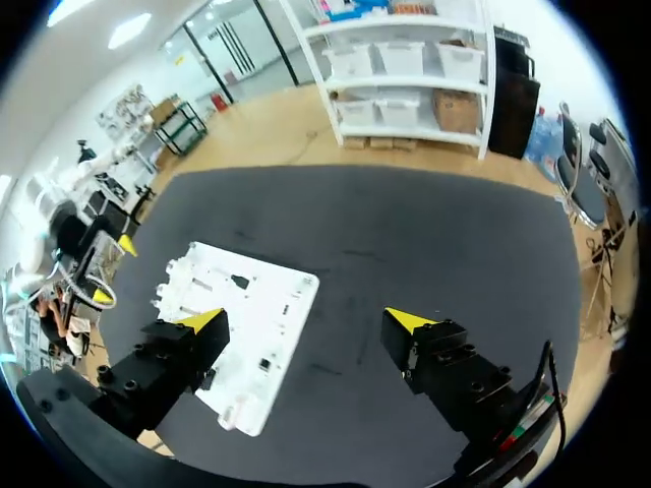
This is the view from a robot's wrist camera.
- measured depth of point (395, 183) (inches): 13
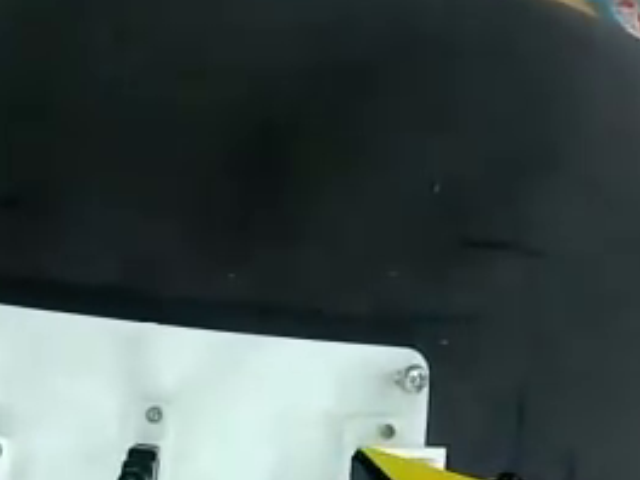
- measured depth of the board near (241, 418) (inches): 6
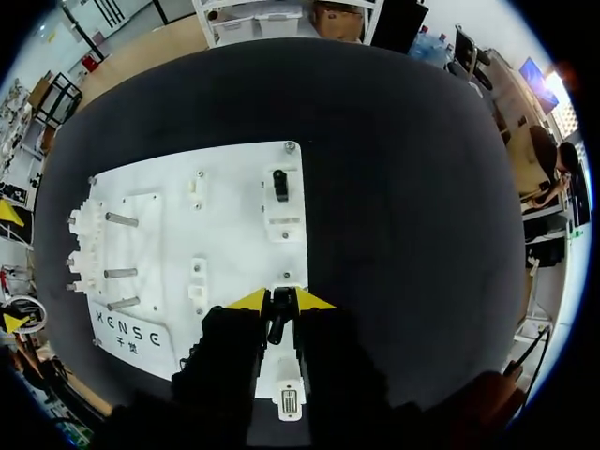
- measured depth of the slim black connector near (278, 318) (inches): 4
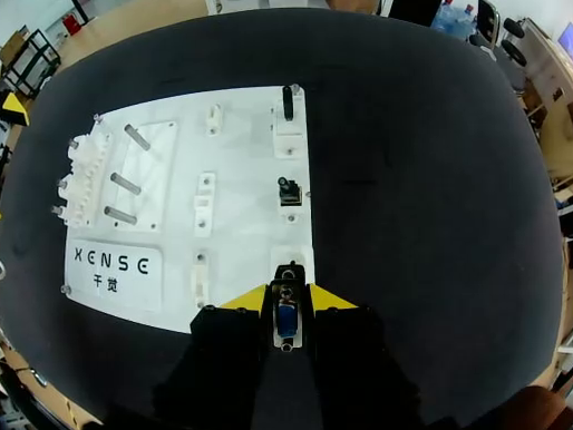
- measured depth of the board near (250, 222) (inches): 8
